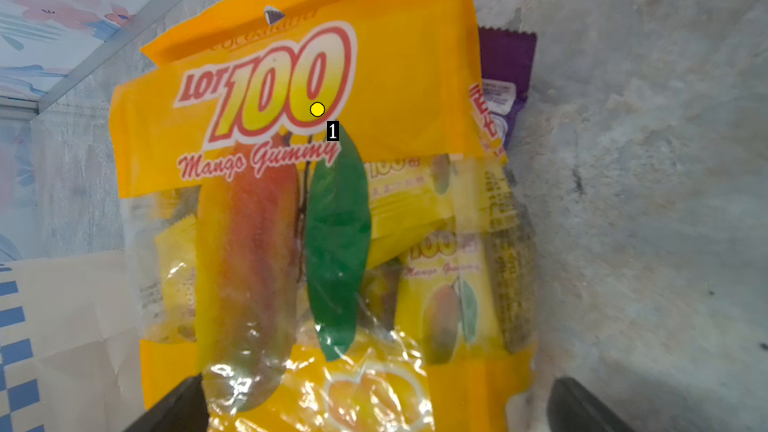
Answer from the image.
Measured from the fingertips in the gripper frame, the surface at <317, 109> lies 1.6 cm left, 6.4 cm up and 3.6 cm forward.
